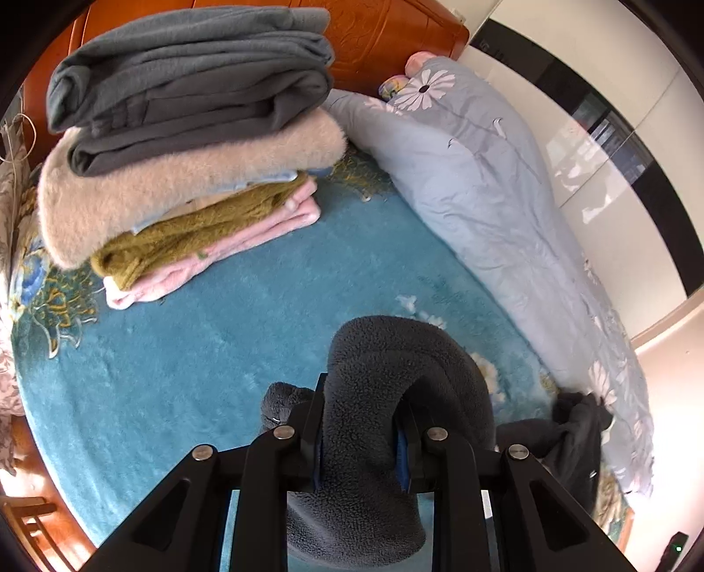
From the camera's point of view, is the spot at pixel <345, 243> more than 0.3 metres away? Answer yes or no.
yes
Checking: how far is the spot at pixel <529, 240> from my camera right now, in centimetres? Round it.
approximately 62 centimetres
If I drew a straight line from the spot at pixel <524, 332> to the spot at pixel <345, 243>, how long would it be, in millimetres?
approximately 420 millimetres
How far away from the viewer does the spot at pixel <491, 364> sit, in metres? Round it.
approximately 0.42 metres
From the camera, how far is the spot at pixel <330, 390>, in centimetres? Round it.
approximately 10 centimetres
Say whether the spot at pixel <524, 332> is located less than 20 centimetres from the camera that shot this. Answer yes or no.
no
